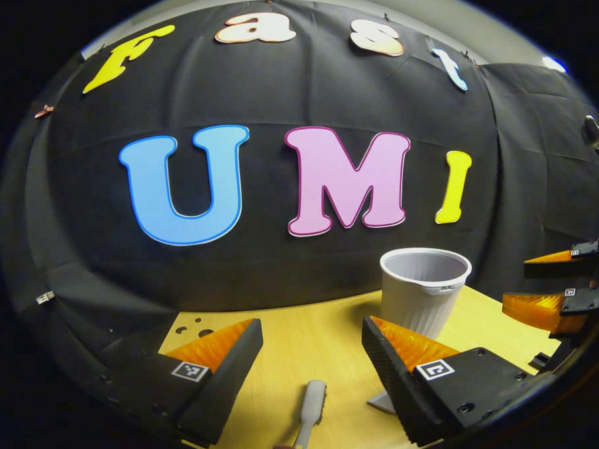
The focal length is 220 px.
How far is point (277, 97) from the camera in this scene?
0.410 meters

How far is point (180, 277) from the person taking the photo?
0.515m

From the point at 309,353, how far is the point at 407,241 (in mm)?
457

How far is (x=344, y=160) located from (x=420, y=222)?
0.321 meters

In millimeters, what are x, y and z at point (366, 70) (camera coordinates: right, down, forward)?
(173, -471, 403)

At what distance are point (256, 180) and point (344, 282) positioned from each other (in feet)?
1.341

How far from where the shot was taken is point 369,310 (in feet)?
1.968

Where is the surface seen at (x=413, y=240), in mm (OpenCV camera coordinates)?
(347, 56, 581)

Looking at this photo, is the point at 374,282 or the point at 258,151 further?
the point at 374,282

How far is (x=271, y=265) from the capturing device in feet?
1.782

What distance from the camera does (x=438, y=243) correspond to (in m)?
0.605

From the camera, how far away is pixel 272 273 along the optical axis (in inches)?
21.77

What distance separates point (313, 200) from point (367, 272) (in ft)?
0.990

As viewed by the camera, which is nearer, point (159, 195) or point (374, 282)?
point (159, 195)

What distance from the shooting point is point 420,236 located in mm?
582

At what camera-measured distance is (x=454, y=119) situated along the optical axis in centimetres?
46.5
